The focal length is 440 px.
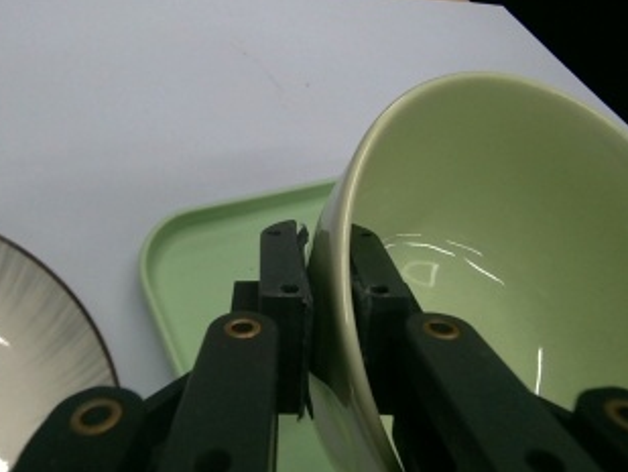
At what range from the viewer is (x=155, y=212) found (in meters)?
0.213

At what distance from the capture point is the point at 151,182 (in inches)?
8.72

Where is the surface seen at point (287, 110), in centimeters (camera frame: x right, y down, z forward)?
(-1.9, -8.5, 30.0)

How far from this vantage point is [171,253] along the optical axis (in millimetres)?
201

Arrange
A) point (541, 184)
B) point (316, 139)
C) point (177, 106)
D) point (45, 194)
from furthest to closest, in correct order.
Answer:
1. point (316, 139)
2. point (177, 106)
3. point (45, 194)
4. point (541, 184)

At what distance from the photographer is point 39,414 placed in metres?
0.142

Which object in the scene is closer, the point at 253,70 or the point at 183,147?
the point at 183,147

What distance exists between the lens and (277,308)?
7.7cm

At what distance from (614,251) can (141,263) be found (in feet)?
0.591

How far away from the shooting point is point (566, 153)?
159mm

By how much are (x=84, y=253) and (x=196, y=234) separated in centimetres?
5.1

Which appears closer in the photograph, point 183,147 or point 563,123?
point 563,123

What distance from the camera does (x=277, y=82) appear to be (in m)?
0.315

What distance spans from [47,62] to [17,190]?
0.095 metres

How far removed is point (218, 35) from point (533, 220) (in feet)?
0.829

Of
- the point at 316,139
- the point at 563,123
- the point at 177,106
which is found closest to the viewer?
the point at 563,123

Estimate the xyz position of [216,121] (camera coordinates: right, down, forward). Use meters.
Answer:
(-0.061, -0.071, 0.267)

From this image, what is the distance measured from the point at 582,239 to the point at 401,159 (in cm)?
7.7

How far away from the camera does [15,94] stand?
0.217 metres

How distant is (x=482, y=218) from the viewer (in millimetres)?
179

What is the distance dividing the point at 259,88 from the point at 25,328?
21.4 centimetres

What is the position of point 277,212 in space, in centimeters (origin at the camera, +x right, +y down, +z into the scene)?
(-2.1, -1.3, 24.2)

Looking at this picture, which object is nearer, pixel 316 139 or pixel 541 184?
pixel 541 184
